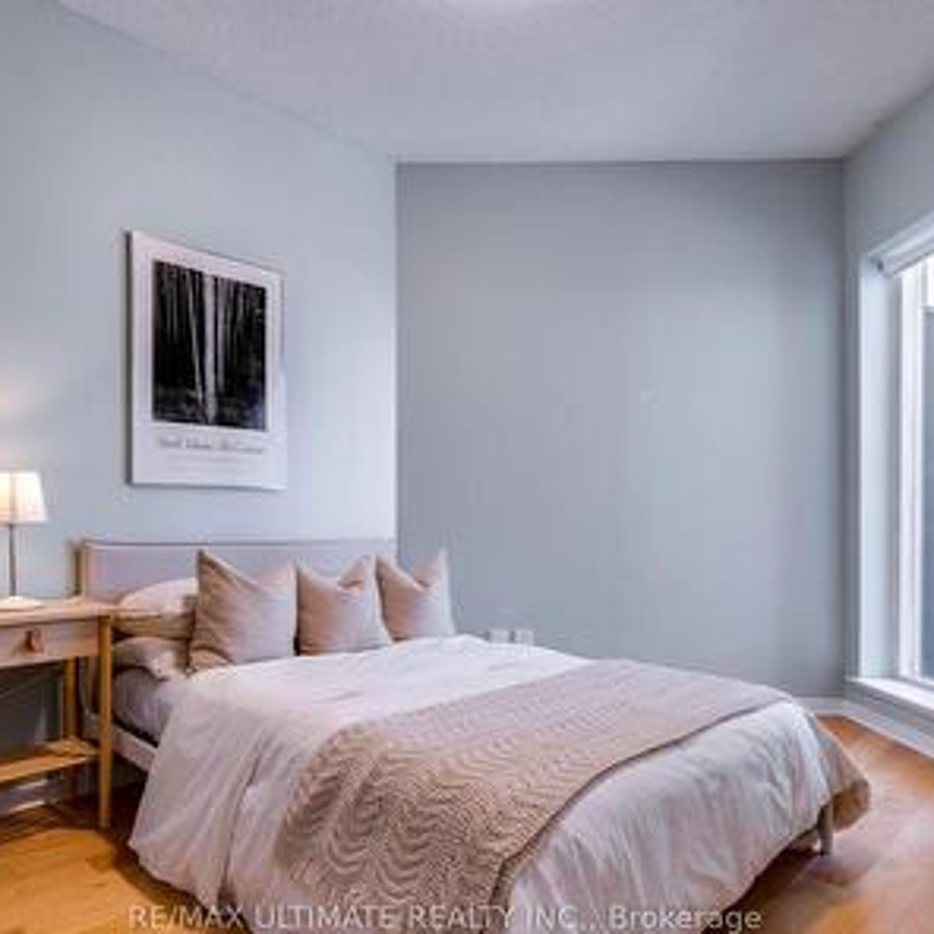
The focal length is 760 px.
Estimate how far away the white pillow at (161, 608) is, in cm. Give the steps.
Edge pixels: (119, 608), (193, 608)
Real size: about 25.9 cm
Apparent size = 193 - 119 = 74 px
Depth = focal length * real size / apparent size = 760 * 25.9 / 74 = 266.0 cm
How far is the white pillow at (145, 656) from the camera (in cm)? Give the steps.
Edge pixels: (113, 652), (186, 663)
Real size: about 25.4 cm
Apparent size = sqrt((186 - 113)^2 + (663 - 652)^2) = 74 px
Depth = focal length * real size / apparent size = 760 * 25.4 / 74 = 260.9 cm
